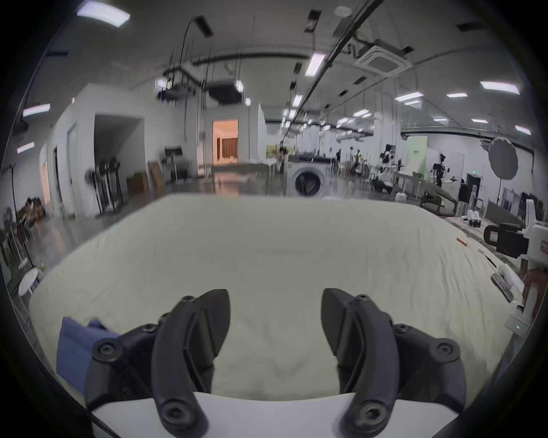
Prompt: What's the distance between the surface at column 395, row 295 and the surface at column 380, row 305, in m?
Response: That's roughly 0.049 meters.

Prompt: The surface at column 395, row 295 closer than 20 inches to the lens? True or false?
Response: True

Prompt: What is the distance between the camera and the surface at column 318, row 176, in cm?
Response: Its depth is about 207.4 centimeters.

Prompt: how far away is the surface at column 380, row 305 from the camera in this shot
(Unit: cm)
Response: Estimated at 25.2 centimeters.

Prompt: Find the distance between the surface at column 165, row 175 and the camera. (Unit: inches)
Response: The surface at column 165, row 175 sits about 192.8 inches away.

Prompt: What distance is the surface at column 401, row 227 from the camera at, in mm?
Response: 529 millimeters from the camera.

